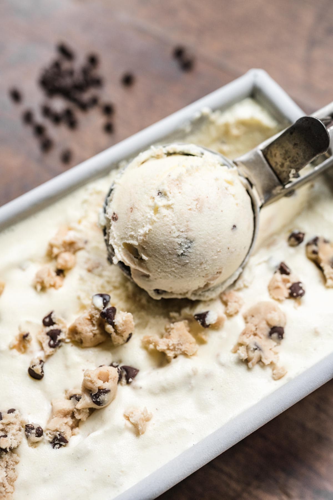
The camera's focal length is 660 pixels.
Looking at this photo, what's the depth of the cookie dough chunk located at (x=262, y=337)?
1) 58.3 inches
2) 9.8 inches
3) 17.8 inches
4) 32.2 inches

2

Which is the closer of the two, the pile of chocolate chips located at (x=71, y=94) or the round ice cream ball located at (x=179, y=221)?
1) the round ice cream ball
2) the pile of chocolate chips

1

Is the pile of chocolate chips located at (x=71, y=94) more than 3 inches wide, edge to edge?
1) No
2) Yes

1

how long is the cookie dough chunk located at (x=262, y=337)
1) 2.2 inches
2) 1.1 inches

2

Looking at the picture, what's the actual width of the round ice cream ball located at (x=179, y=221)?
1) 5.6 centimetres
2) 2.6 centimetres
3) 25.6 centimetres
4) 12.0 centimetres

1

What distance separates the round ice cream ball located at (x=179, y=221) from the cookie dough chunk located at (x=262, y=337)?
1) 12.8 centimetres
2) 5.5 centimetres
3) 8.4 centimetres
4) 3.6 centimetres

2

